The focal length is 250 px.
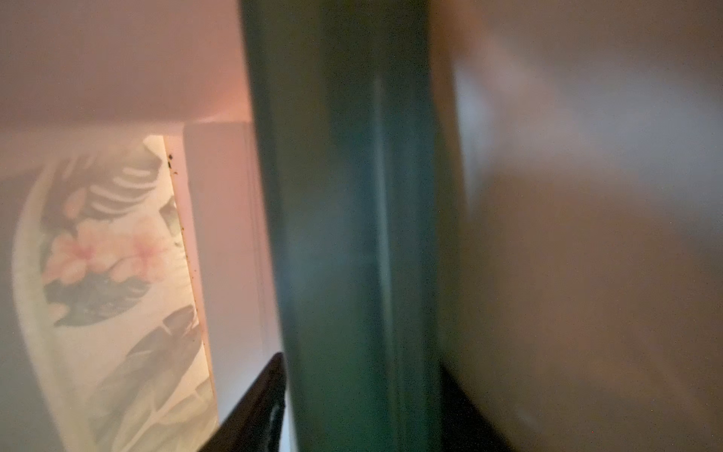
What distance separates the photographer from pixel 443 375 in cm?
8.2

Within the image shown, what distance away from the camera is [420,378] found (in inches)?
2.99

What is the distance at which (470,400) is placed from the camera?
0.232 ft

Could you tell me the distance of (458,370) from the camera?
83 millimetres

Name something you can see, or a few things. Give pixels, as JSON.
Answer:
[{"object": "pencil case", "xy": [343, 234]}]

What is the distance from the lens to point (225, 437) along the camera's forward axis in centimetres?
6.0

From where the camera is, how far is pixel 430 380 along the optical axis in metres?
0.08
